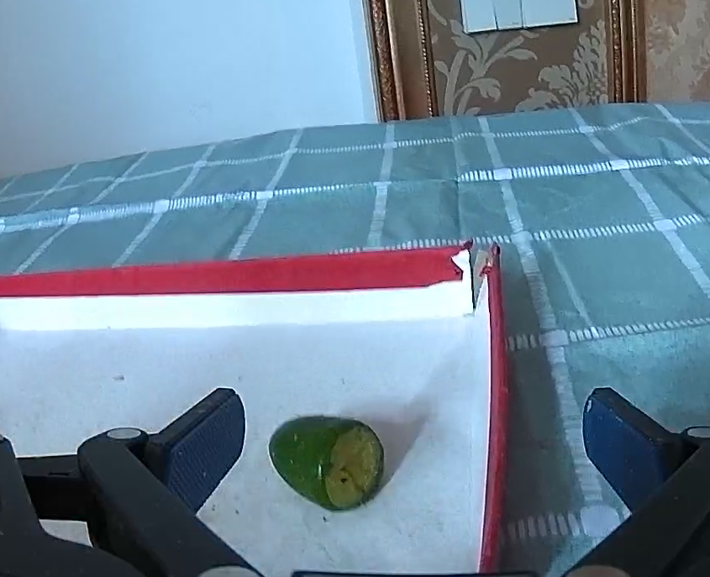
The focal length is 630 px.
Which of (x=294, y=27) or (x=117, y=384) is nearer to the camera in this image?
(x=117, y=384)

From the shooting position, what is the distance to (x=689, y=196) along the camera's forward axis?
14.88 inches

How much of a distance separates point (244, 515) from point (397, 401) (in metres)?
0.079

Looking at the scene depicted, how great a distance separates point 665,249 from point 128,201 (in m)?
0.431

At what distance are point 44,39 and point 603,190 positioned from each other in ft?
2.619

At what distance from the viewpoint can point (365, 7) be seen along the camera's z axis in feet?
2.482

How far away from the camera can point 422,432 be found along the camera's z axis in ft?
0.770

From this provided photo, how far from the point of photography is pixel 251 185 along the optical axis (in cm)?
51.0

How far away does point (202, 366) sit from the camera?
293 millimetres

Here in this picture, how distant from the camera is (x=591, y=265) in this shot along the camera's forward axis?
323mm

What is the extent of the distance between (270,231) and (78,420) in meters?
0.203

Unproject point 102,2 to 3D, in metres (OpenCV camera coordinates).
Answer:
(-0.373, -0.400, 0.784)

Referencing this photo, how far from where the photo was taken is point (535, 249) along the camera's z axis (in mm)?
350

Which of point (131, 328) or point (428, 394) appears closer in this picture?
point (428, 394)

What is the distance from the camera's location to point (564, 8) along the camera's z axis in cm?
80.1

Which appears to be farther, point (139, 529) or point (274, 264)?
point (274, 264)

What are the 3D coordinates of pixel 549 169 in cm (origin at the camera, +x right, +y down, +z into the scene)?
(14.5, -8.9, 44.8)
